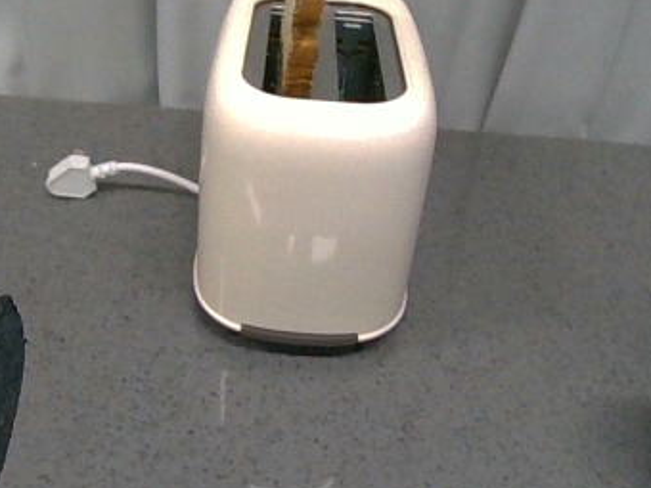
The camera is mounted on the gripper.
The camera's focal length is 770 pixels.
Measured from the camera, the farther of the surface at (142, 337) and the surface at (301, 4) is the surface at (142, 337).
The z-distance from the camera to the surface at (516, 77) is 68.7 cm.
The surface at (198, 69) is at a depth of 69.1 cm.
